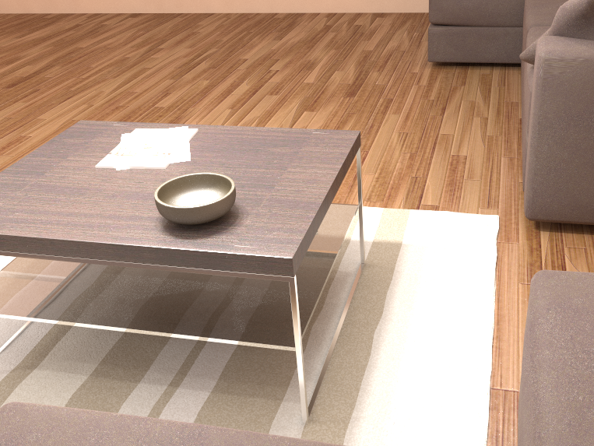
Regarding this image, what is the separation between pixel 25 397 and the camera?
218cm

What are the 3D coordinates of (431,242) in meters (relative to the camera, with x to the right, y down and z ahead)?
(0.54, 0.08, 2.77)

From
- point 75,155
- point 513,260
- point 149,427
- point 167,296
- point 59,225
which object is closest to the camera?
point 149,427

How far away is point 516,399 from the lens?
199cm

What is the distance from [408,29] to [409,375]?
14.5 feet

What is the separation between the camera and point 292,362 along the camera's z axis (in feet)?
7.23

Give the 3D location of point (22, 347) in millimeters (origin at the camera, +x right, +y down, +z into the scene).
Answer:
(-923, 420, 2396)

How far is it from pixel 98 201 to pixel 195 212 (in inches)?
16.1

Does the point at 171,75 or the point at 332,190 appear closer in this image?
the point at 332,190

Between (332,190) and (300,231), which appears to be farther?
(332,190)

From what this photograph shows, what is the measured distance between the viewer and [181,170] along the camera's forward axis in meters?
2.23

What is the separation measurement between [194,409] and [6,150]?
2.60m

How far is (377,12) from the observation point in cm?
660

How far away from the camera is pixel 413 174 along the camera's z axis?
3.36 meters

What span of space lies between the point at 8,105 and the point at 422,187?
10.1 feet

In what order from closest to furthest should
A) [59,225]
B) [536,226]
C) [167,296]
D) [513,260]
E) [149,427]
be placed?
[149,427] → [59,225] → [167,296] → [513,260] → [536,226]

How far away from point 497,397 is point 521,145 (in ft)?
6.32

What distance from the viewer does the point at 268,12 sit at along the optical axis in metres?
6.91

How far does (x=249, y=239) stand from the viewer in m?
1.80

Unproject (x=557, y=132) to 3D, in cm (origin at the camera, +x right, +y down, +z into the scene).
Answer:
(98, -34, 255)

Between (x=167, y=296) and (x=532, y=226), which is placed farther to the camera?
(x=532, y=226)

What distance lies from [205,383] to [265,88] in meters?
2.95

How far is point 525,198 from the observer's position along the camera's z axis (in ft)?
8.98
